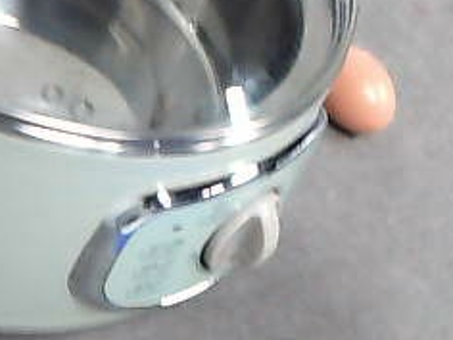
Between the pot located at (20,18) and the brown egg located at (361,104), the distance is 0.202 m.
Side to side, the width of the knob located at (246,241) is about 0.034 m.
The camera is separated from the brown egg by 0.525 m.
